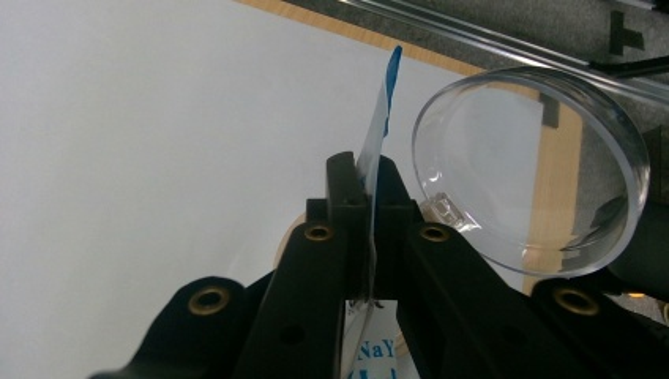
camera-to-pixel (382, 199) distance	8.9 cm
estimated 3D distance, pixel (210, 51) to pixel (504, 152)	26.7 cm
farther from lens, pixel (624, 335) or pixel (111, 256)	Pixel (111, 256)
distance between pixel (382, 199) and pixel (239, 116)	21.7 cm
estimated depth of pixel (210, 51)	29.0 cm
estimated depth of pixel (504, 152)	29.7 cm
